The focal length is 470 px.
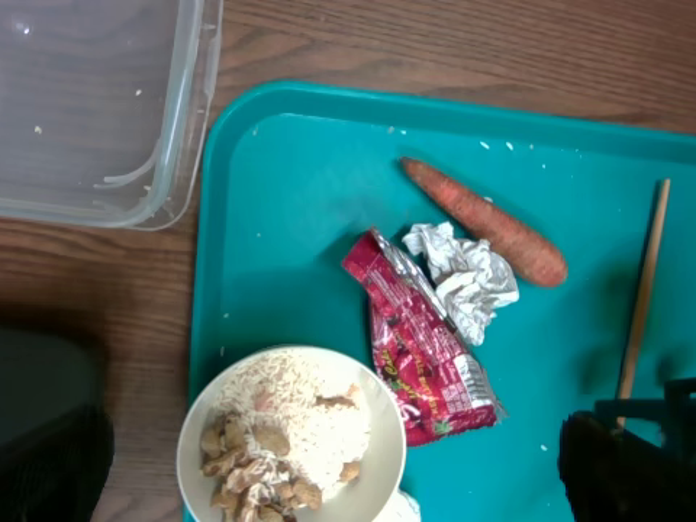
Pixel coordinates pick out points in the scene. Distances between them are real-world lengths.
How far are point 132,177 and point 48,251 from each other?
0.063 metres

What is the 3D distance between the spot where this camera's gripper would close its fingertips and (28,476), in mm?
52

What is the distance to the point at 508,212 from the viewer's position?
30.7cm

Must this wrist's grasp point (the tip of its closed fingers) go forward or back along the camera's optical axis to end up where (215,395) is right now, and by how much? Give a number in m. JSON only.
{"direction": "forward", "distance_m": 0.159}

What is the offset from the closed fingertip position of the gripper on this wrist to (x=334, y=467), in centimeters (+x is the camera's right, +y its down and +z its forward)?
(-0.5, 8.7, 17.9)

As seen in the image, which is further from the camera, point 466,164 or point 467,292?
point 466,164

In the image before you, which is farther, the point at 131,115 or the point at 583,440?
the point at 131,115

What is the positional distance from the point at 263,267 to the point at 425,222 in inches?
4.09

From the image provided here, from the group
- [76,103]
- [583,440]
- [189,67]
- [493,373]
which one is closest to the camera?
[583,440]

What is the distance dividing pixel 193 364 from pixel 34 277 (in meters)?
0.101

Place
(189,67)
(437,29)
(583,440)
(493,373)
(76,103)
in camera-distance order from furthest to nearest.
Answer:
(493,373), (437,29), (76,103), (189,67), (583,440)

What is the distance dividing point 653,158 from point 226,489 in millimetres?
344

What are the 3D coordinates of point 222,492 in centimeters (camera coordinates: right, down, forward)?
(-6.7, 12.4, 25.0)

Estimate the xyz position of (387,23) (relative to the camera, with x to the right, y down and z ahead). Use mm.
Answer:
(24, -142, 283)

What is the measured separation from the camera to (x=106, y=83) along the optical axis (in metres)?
0.252

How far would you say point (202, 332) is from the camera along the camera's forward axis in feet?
0.863

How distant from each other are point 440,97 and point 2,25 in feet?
0.800

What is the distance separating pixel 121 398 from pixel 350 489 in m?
0.144

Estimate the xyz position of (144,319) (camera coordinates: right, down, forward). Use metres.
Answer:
(-0.118, 0.034, 0.270)

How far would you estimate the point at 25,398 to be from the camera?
0.254m

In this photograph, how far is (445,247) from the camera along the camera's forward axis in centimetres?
26.9

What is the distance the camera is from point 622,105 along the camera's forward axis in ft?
1.052

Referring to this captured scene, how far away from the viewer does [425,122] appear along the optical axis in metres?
0.285

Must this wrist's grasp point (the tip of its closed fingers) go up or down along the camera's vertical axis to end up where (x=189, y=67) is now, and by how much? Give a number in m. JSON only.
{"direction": "up", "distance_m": 0.103}

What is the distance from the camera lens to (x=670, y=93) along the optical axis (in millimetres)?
328

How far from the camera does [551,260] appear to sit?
283 mm

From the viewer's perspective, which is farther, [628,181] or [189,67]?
[628,181]
